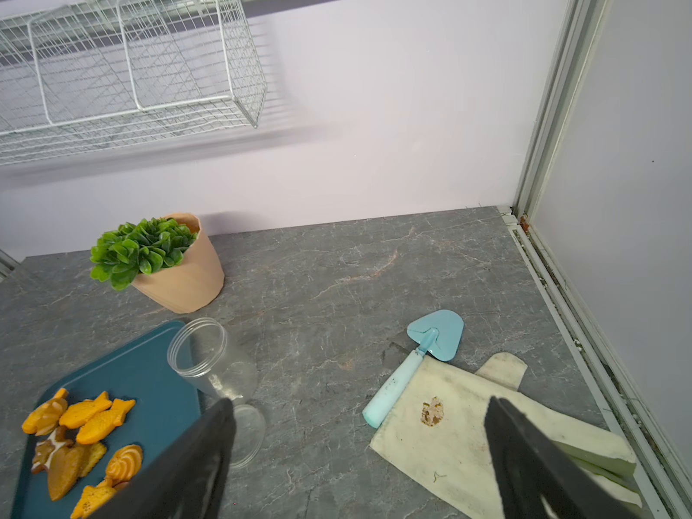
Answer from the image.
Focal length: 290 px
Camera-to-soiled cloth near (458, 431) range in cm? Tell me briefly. Around 34.6 cm.
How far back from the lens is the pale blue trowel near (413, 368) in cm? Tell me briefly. Estimated at 38.9 cm.
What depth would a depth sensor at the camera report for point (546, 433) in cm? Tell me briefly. That's 32.2 cm.
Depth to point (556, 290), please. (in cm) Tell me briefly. 45.6 cm, roughly.
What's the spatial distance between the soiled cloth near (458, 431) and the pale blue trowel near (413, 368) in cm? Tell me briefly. roughly 8.3 cm
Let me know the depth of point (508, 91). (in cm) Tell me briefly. Point (508, 91) sits about 43.7 cm away.
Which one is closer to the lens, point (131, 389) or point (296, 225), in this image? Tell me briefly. It looks like point (131, 389) is nearer.
